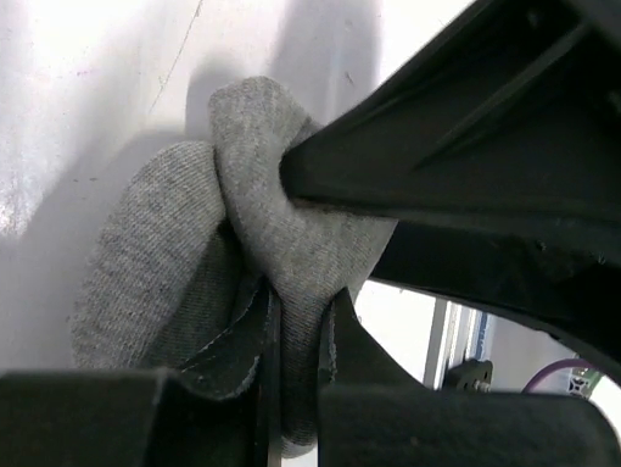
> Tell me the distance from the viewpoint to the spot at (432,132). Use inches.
about 4.5 in
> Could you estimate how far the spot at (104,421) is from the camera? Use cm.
about 3.6 cm
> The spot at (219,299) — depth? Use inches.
about 5.2 in
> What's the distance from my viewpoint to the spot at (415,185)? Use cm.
about 10.9 cm
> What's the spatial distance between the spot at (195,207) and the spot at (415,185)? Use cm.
about 5.3 cm
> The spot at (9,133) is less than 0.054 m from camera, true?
nope
